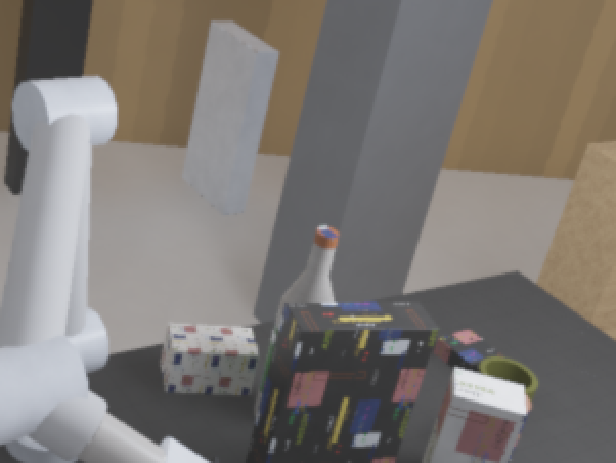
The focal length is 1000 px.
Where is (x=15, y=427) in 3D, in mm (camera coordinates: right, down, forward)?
(-248, 166, 853)

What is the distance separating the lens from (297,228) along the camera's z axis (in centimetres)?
276.3

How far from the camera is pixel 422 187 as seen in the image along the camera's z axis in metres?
2.736

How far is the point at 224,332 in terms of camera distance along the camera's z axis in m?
1.471

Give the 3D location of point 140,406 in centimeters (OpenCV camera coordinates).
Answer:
(-23.3, 24.2, 139.7)

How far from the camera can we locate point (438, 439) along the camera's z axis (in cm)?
133.8

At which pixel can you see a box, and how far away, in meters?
(463, 351), 1.657 meters

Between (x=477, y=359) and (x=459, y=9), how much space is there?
112.8 cm

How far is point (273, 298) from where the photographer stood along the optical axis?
9.492 feet

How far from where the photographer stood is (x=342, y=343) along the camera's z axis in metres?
1.174

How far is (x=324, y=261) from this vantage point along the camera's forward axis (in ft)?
4.340

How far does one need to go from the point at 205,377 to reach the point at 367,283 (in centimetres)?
139.9

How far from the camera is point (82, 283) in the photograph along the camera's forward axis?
118.6cm
